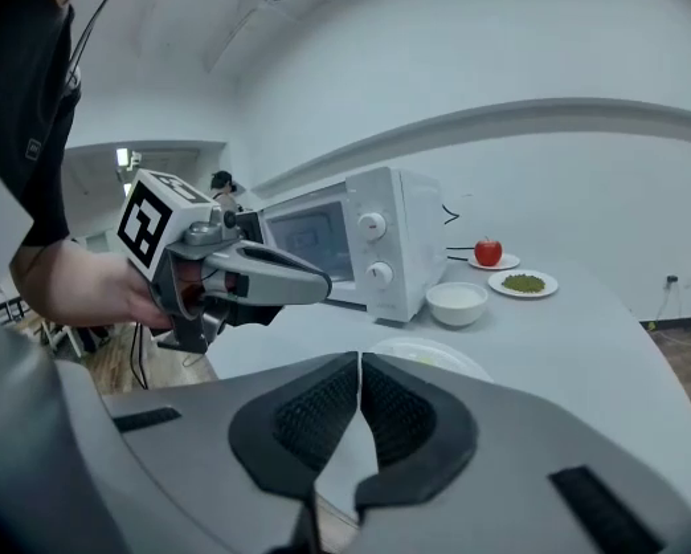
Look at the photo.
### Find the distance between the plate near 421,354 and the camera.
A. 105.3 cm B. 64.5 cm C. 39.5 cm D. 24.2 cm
D.

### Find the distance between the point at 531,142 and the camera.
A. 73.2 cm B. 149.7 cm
A.

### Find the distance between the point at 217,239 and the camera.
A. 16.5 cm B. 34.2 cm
A.

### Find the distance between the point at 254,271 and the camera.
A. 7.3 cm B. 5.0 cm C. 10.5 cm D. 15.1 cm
D.

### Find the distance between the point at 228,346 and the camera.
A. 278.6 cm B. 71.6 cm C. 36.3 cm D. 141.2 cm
C.

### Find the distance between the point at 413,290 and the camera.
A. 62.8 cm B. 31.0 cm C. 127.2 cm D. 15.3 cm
B.

